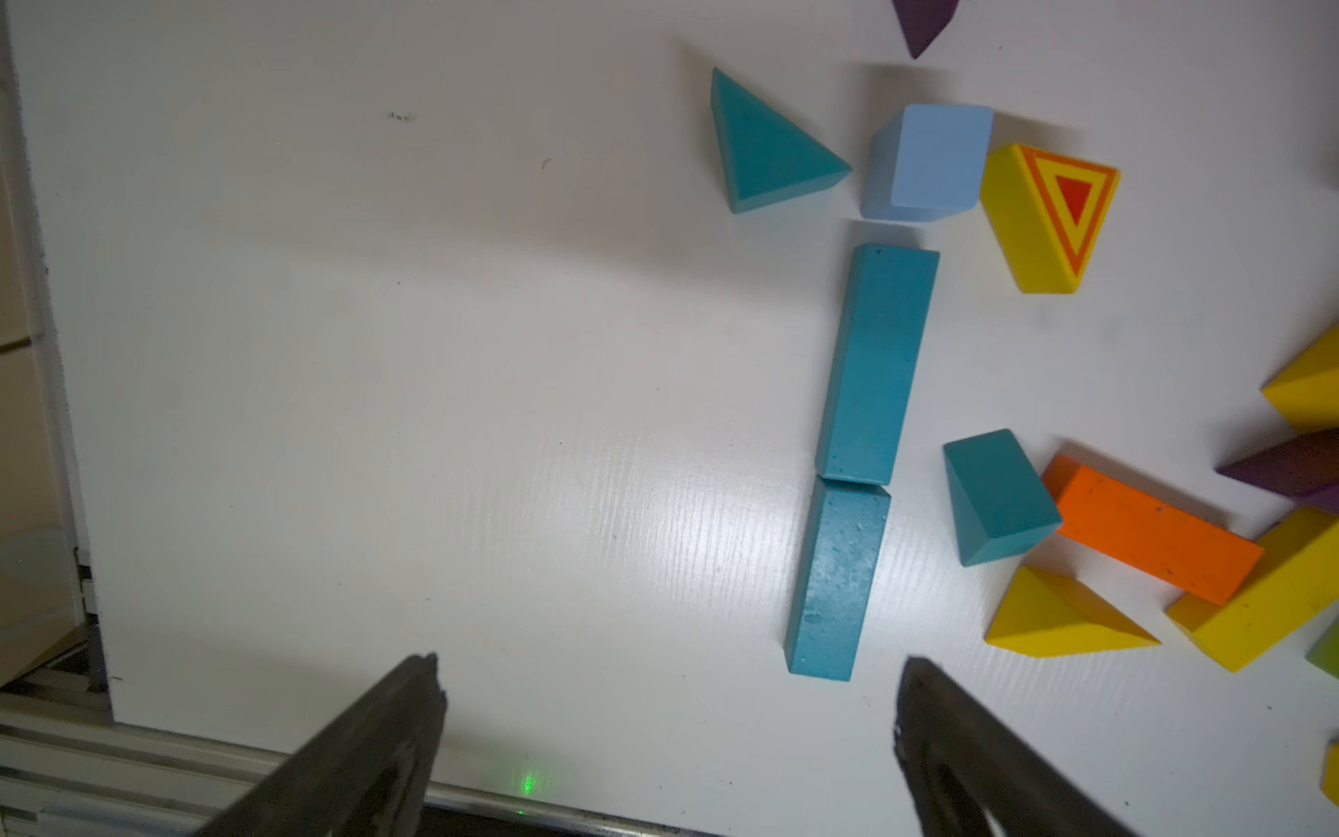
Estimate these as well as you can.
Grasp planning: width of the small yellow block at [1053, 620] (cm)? 2.8 centimetres
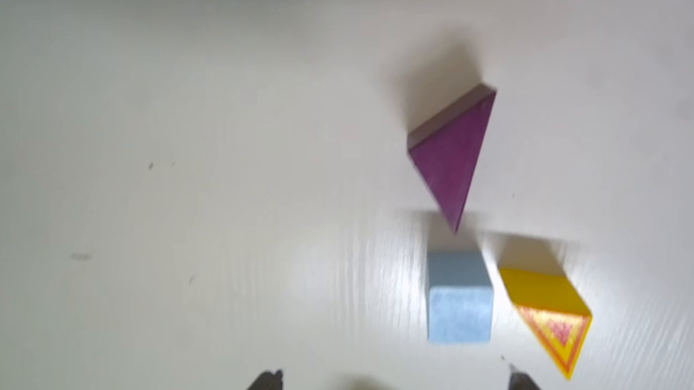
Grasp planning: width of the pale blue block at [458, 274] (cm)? 2.9 centimetres
